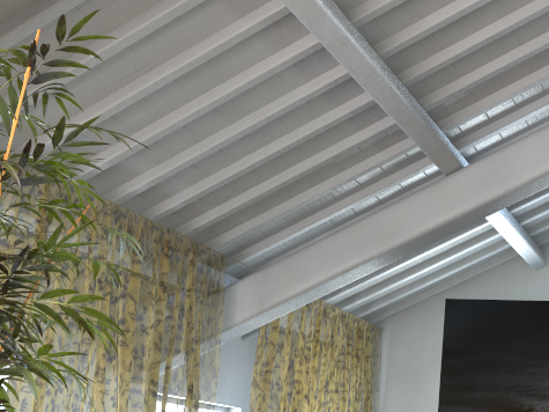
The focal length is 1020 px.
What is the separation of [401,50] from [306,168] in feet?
3.81

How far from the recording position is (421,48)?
596 cm

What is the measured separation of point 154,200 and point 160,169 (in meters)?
0.45

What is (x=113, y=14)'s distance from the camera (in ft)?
15.8

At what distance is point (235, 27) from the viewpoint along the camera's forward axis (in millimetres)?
5149

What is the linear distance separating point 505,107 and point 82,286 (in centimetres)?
505

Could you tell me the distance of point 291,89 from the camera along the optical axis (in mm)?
5907

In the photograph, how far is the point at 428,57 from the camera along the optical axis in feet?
19.9

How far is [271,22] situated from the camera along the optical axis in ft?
16.9

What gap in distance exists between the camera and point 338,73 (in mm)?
5825

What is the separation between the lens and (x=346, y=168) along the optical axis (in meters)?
7.06

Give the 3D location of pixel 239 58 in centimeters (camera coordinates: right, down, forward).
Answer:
(-18, -77, 545)

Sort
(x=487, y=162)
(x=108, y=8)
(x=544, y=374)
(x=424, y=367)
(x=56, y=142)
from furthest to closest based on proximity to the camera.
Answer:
1. (x=424, y=367)
2. (x=544, y=374)
3. (x=487, y=162)
4. (x=108, y=8)
5. (x=56, y=142)

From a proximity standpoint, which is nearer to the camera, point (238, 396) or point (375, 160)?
point (375, 160)

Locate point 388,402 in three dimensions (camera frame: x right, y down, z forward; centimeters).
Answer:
(115, 197, 1015)

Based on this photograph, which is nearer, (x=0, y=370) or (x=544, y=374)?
(x=0, y=370)

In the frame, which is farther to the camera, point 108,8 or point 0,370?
point 108,8

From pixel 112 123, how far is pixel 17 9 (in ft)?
3.76

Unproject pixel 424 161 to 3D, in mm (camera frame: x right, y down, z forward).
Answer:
(1073, -316, 7317)

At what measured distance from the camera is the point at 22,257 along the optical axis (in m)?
3.34

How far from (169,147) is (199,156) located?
0.19m

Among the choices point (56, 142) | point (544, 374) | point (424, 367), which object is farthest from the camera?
point (424, 367)

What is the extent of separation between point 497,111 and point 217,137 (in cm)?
212
